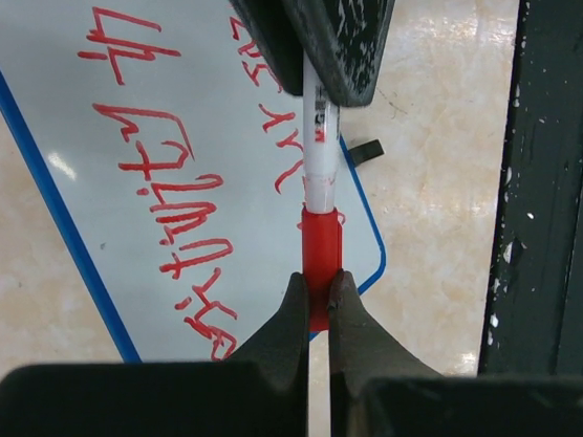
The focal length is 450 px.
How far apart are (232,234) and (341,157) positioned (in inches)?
4.86

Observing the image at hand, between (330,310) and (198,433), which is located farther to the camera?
(330,310)

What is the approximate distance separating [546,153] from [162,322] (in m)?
0.324

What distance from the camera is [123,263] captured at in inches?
8.25

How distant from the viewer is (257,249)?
265 mm

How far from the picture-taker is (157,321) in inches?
8.45

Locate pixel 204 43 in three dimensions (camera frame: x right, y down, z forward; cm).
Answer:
(-5.0, -10.2, 27.0)

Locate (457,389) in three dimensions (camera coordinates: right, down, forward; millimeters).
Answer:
(12, 12, 32)

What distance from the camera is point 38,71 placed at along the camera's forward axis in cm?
20.1

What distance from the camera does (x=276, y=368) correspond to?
0.247 feet

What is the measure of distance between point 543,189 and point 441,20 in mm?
161

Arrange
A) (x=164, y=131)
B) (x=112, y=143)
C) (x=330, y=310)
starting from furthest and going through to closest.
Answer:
(x=164, y=131) > (x=112, y=143) > (x=330, y=310)

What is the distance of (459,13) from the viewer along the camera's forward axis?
351 millimetres

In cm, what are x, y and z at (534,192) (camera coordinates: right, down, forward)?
(20.3, -2.2, 36.4)

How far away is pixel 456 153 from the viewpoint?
14.38 inches

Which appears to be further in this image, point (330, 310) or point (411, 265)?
point (411, 265)

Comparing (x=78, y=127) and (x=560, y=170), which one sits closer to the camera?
(x=78, y=127)

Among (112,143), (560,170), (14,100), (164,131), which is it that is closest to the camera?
(14,100)

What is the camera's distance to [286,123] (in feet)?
1.003

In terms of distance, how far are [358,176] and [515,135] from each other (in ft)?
0.454

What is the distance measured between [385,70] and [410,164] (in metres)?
0.077

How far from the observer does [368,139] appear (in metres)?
0.367

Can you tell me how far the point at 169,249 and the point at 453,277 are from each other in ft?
0.828
